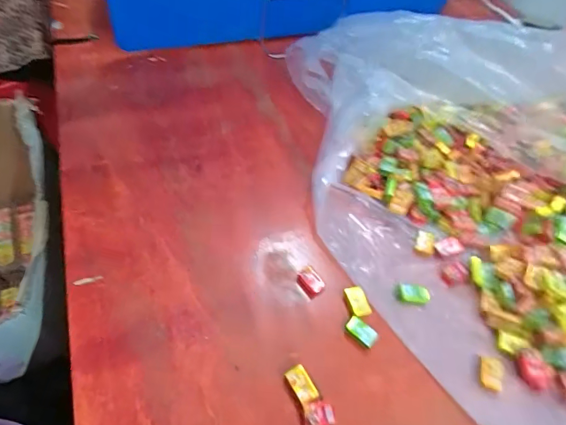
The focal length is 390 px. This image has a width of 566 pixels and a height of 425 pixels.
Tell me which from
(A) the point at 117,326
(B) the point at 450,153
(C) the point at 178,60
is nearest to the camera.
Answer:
(A) the point at 117,326

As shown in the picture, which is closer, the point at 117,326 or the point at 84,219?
the point at 117,326

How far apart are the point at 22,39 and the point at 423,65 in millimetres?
744

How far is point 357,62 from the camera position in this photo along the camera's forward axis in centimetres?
45.1

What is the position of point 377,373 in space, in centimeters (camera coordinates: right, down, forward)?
(8.0, 13.7, 34.1)

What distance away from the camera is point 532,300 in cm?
38.8

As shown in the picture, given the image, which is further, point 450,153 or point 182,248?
point 450,153

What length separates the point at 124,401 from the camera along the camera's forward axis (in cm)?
29.7

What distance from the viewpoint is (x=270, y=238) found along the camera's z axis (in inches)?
15.98

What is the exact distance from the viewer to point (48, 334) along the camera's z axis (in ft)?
1.578

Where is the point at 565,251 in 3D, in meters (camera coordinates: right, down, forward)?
(0.294, 0.040, 0.425)

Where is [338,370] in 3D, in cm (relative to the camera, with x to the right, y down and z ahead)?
(4.7, 13.3, 33.8)

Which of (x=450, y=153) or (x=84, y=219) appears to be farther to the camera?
(x=450, y=153)

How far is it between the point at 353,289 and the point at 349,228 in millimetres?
77

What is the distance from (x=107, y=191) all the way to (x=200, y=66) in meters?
0.272

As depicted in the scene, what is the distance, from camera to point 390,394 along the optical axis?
1.094 ft

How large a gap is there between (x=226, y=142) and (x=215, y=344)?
0.836ft

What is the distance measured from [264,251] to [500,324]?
231 mm

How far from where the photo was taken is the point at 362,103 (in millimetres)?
461

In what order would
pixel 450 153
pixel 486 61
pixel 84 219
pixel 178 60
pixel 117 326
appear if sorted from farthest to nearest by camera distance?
1. pixel 178 60
2. pixel 450 153
3. pixel 486 61
4. pixel 84 219
5. pixel 117 326

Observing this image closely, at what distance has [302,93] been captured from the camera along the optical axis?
54.8 centimetres

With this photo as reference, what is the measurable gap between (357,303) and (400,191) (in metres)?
0.144

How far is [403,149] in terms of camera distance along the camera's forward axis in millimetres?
488
